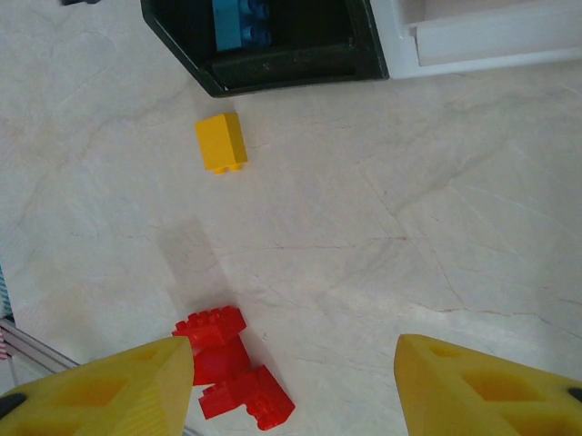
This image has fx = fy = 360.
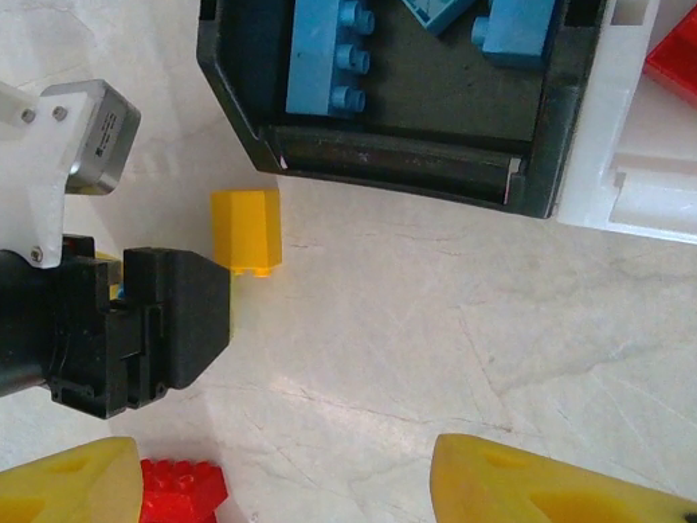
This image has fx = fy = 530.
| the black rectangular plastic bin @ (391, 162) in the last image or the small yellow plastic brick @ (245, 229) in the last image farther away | The small yellow plastic brick. |
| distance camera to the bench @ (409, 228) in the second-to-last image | 22.8cm. |
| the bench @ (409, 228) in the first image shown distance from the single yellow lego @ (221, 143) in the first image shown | 14.7cm. |
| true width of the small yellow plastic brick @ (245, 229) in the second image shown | 3.5cm. |
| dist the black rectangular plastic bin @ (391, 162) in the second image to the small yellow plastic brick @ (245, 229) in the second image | 8.9cm. |
